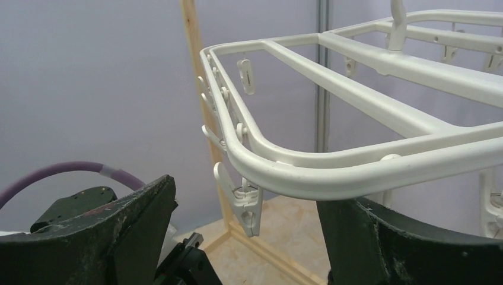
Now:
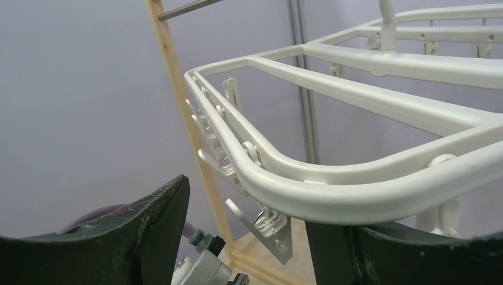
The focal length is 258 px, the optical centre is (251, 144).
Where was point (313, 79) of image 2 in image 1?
[315, 72]
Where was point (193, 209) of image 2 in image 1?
[198, 178]
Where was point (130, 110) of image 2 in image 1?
[149, 77]
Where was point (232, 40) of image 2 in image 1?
[256, 19]
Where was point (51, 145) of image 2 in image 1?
[75, 102]
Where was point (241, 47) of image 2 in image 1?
[264, 27]
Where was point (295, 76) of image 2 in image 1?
[301, 66]
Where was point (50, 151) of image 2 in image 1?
[74, 107]
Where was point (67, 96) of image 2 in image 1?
[94, 58]
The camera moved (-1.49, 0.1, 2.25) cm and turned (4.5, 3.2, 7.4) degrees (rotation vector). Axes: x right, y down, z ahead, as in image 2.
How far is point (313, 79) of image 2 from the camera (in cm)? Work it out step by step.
Match in image 1: (315, 72)
Lens distortion: small
With the camera's turn undone = (315, 72) rotated by (-4.5, -3.2, -7.4) degrees = (291, 88)
Disparity in x = 291 − 313 = -22 px
Pixels from centre = 291 − 251 = 40 px
Depth = (focal length × move right − pixels from centre × move ahead) ÷ disparity = (258 × (-1.49) − 40 × 2.25) ÷ (-22) = (-384.42 − 90) ÷ (-22) = -474.42 ÷ (-22) = 21.6 cm
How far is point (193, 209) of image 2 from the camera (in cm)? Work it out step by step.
Match in image 1: (198, 178)
Lens distortion: small
With the camera's turn undone = (198, 178) rotated by (-4.5, -3.2, -7.4) degrees = (188, 207)
Disparity in x = 188 − 193 = -5 px, too small to triangulate
Depth by eye ≈ 67.7 cm
